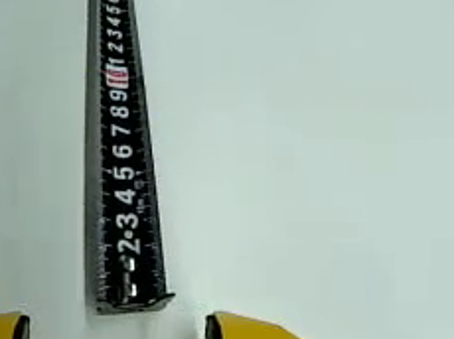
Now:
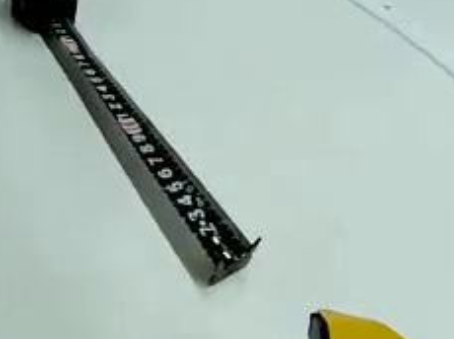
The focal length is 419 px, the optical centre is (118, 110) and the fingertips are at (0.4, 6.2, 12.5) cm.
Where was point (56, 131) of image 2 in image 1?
[41, 55]
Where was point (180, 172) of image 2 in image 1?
[141, 157]
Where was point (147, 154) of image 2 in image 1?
[114, 119]
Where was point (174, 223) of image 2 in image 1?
[95, 220]
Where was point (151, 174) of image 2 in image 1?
[102, 146]
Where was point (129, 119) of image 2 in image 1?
[122, 68]
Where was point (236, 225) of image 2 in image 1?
[163, 259]
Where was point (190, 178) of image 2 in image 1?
[147, 170]
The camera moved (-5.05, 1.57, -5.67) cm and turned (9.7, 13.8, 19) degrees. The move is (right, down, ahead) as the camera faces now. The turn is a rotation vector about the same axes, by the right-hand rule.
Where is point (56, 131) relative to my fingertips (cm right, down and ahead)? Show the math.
Match in image 1: (41, 55)
Lens distortion: small
Corrected for the turn = (41, 55) rotated by (-9.7, -13.8, -19) degrees = (-72, 172)
Shift in x = -72 - 56 = -128 px
Pixels from centre = -72 - 118 = -190 px
Depth = (focal length * move right - pixels from centre * move ahead) / shift = (419 * (-5.05) - (-190) * (-5.67)) / (-128) = (-2115.95 - 1077.3) / (-128) = -3193.25 / (-128) = 24.9 cm
Right of the camera = (x - centre x) * depth / focal length = (56 - 118) * 24.9 / 419 = -3.7 cm
Down from the camera = (y - centre y) * depth / focal length = (131 - 110) * 24.9 / 419 = 1.2 cm
Offset = (right, down, depth) - fingertips = (-3.7, 1.2, 24.9) - (0.4, 6.2, 12.5) = (-4.1, -5.0, 12.4) cm
Between the fingers? no
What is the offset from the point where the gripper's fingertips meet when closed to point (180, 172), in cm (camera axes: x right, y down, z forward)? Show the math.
Match in image 1: (141, 157)
Lens distortion: small
Corrected for the turn = (141, 157) rotated by (-9.7, -13.8, -19) degrees = (67, 237)
Shift in x = 67 - 180 = -113 px
Pixels from centre = 67 - 118 = -51 px
Depth = (focal length * move right - pixels from centre * move ahead) / shift = (419 * (-5.05) - (-51) * (-5.67)) / (-113) = (-2115.95 - 289.17) / (-113) = -2405.12 / (-113) = 21.3 cm
Right of the camera = (x - centre x) * depth / focal length = (180 - 118) * 21.3 / 419 = 3.2 cm
Down from the camera = (y - centre y) * depth / focal length = (172 - 110) * 21.3 / 419 = 3.2 cm
Offset = (right, down, depth) - fingertips = (3.2, 3.2, 21.3) - (0.4, 6.2, 12.5) = (2.8, -3.0, 8.8) cm
Between the fingers? no
